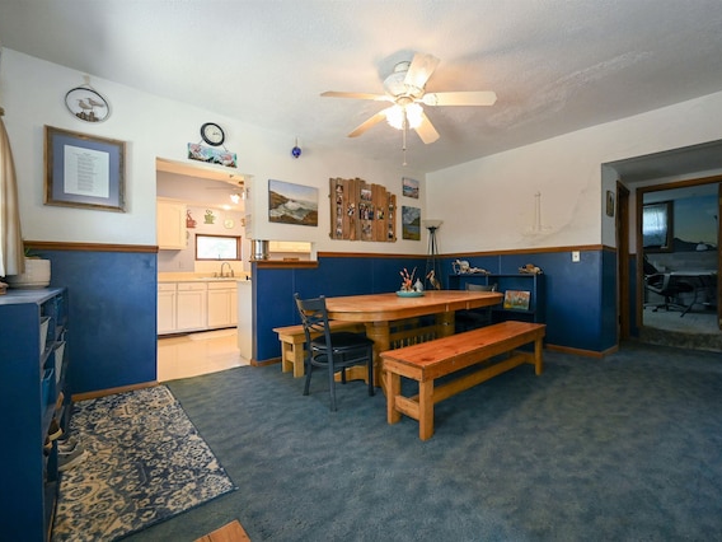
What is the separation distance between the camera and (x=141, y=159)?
301cm

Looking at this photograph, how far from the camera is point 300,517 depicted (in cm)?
137

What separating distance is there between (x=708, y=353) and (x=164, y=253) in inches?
314

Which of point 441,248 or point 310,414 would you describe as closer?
point 310,414

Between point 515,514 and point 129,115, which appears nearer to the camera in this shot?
point 515,514

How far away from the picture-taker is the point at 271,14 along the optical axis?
2.04 meters

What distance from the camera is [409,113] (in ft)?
8.20

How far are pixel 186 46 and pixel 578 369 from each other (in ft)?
14.7

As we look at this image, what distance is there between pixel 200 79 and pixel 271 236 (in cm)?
163

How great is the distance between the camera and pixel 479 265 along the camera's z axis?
4.77 meters

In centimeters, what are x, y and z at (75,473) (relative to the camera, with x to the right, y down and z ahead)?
(-148, 106, 173)

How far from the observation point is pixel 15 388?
3.71 ft

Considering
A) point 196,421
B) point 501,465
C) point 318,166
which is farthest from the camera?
point 318,166

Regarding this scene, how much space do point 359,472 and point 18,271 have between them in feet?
8.12

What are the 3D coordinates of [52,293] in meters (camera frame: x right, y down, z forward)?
(-1.59, 0.11, 1.71)

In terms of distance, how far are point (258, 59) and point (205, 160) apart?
1.27 m

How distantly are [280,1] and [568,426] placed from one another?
323cm

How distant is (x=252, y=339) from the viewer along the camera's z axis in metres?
3.70

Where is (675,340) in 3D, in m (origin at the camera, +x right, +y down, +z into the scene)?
(4.22, 0.93, 4.08)

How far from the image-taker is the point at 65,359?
2.33 m

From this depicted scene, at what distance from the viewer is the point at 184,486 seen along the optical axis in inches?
63.0

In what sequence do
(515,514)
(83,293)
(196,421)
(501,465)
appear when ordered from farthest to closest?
(83,293)
(196,421)
(501,465)
(515,514)

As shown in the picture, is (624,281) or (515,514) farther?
(624,281)
